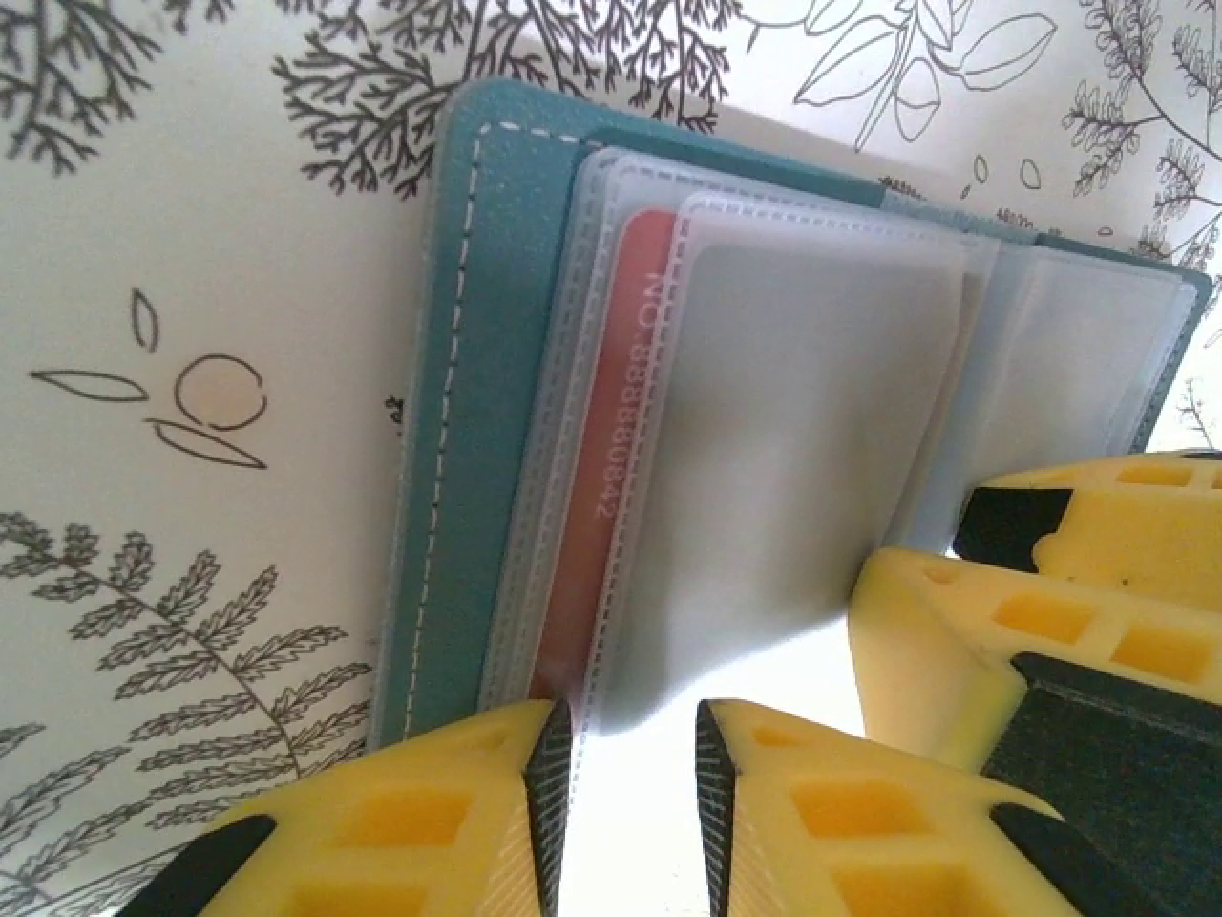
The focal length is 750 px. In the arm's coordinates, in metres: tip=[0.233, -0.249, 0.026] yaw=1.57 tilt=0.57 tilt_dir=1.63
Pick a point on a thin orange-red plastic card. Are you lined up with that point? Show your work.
Thin orange-red plastic card: at (615, 440)
Spot straight below the gripper: (613, 712)
Error right in the picture ≈ 0.000 m
Error up in the picture ≈ 0.040 m
Picture right, in the arm's axes = (cos(yaw), sin(yaw)) = (cos(1.57), sin(1.57)) = (0.001, 1.000)
Picture up, in the arm's axes = (-sin(yaw), cos(yaw)) = (-1.000, 0.001)
Move = error right × picture right + error up × picture up = 0.000 × (0.001, 1.000) + 0.040 × (-1.000, 0.001) = (-0.040, 0.000) m
New position = tip + move = (0.233, -0.249) + (-0.040, 0.000) = (0.193, -0.249) m
Distance to move = √((-0.040)² + 0.000²) = 0.040 m
Lined up (within 0.02 m)? 0.040 ≥ 0.02, so no
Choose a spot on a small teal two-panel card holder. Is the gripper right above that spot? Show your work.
Small teal two-panel card holder: at (493, 383)
Spot straight below the gripper: (613, 712)
Error right in the picture ≈ -0.012 m
Error up in the picture ≈ 0.048 m
Picture right, in the arm's axes = (cos(yaw), sin(yaw)) = (cos(1.57), sin(1.57)) = (0.001, 1.000)
Picture up, in the arm's axes = (-sin(yaw), cos(yaw)) = (-1.000, 0.001)
Move = error right × picture right + error up × picture up = -0.012 × (0.001, 1.000) + 0.048 × (-1.000, 0.001) = (-0.048, -0.012) m
New position = tip + move = (0.233, -0.249) + (-0.048, -0.012) = (0.185, -0.261) m
Distance to move = √((-0.048)² + (-0.012)²) = 0.049 m
Lined up (within 0.02 m)? 0.049 ≥ 0.02, so no
